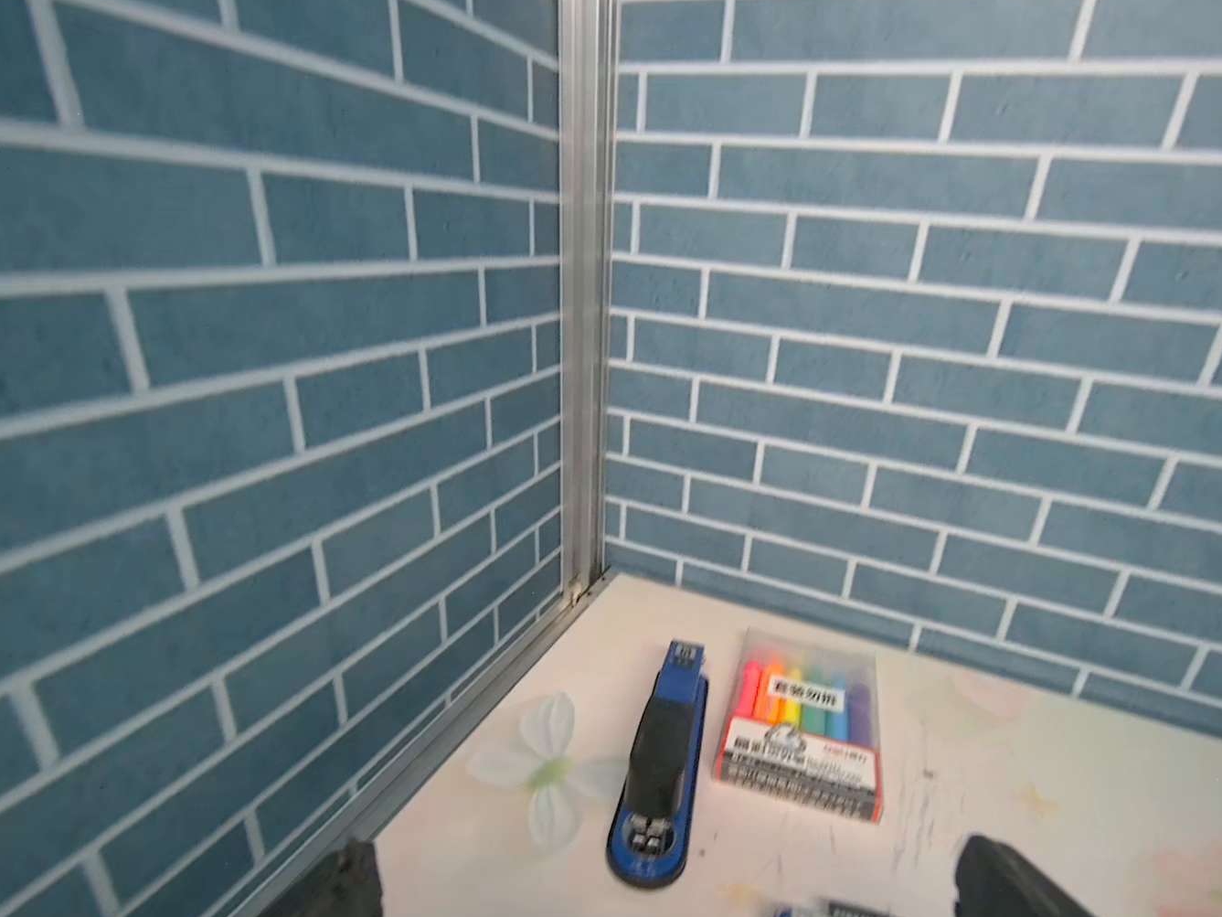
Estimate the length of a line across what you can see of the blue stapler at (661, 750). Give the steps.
True size ≈ 13.6 cm
Edges: (640, 889), (678, 641)
Size in the image = √((678 − 640)² + (889 − 641)²) = 251 px
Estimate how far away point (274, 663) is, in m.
0.307
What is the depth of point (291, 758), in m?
0.327
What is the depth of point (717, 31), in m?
0.417
